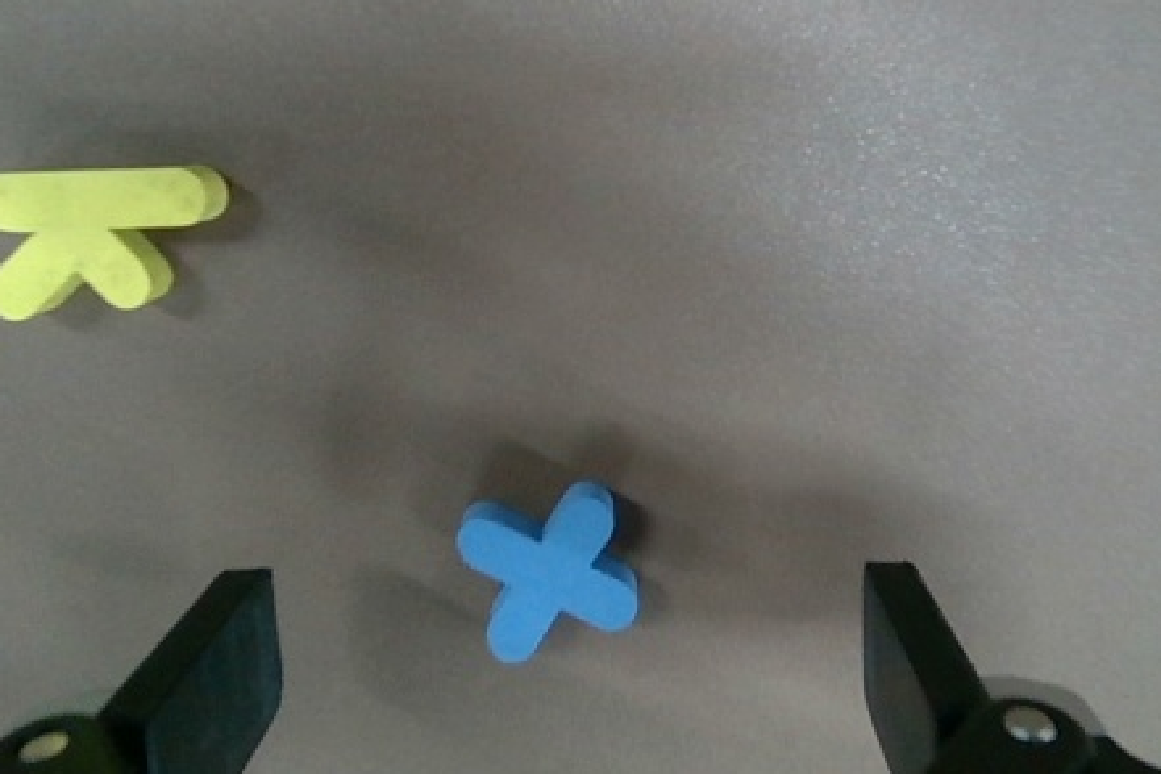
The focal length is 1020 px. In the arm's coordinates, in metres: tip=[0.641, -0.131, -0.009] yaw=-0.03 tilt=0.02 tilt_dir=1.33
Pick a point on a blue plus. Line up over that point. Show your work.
Blue plus: at (554, 567)
Going straight down, the gripper lands at: (570, 606)
Gap right in the picture ~ -0.001 m
Gap up in the picture ~ 0.010 m
Picture right, in the arm's axes = (cos(yaw), sin(yaw)) = (cos(-0.03), sin(-0.03)) = (1.000, -0.030)
Picture up, in the arm's axes = (-sin(yaw), cos(yaw)) = (0.030, 1.000)
Move = gap right * picture right + gap up * picture up = -0.001 * (1.000, -0.030) + 0.010 * (0.030, 1.000) = (-0.001, 0.010) m
New position = tip + move = (0.641, -0.131) + (-0.001, 0.010) = (0.640, -0.121) m
Distance to move = sqrt((-0.001)**2 + 0.010**2) = 0.010 m
Lined up before moving (within 0.02 m)? 0.010 < 0.02, so yes
